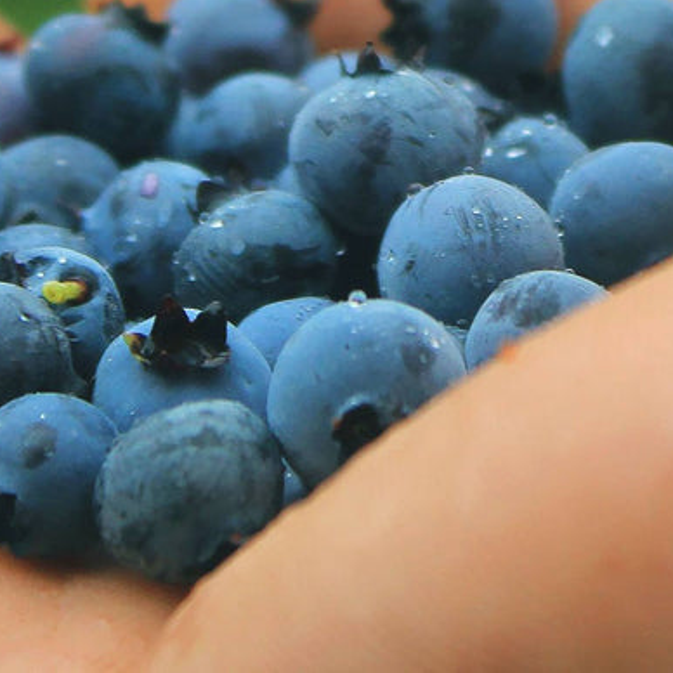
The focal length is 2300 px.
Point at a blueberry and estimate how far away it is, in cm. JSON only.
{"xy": [354, 380], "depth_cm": 14.3}
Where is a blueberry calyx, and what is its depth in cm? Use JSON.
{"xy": [182, 339], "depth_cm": 15.1}
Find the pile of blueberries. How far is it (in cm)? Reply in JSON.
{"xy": [160, 257], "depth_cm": 17.7}
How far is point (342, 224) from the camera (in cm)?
17.3
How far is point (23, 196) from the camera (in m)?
0.19
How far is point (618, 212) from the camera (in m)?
0.17
